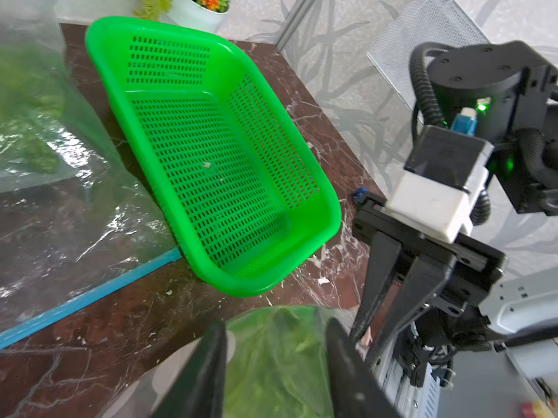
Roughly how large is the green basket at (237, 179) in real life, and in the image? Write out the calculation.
Real size ~ 37.4 cm
Edge pixels: (159, 23), (286, 276)
Size in the image = sqrt((286 - 159)**2 + (276 - 23)**2) = 283 px
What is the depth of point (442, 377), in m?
0.512
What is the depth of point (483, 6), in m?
0.570
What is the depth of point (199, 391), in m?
0.065
